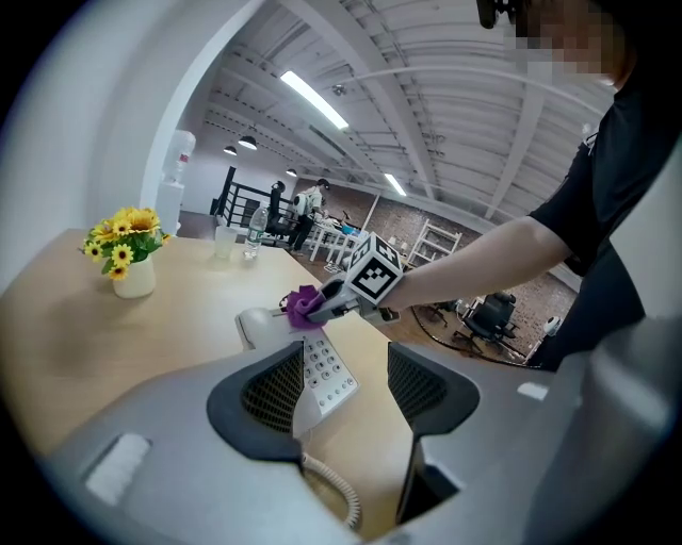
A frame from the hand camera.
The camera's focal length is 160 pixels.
Any idea how far the keypad seen at 325,372 is from pixel 399,377 (feet)? Number only.
=> 0.7
Any idea how far pixel 409,226 is from pixel 448,399 (feet)? Number only.
=> 17.8
Any idea how far pixel 409,198 is from pixel 336,167 (feet)? Number only.
=> 8.6
